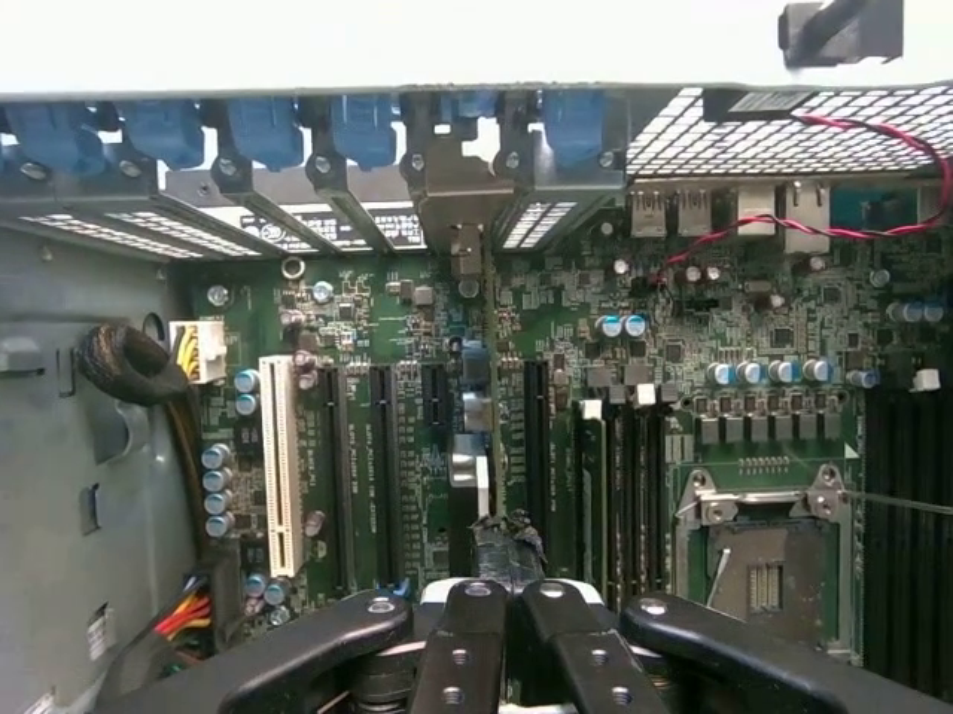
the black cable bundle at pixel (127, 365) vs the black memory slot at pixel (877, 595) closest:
The black cable bundle
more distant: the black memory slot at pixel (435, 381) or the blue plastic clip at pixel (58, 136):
The black memory slot
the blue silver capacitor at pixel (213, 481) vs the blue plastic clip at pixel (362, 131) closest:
The blue plastic clip
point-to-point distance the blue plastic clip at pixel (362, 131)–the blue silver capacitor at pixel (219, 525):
179mm
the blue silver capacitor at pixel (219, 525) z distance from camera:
230mm
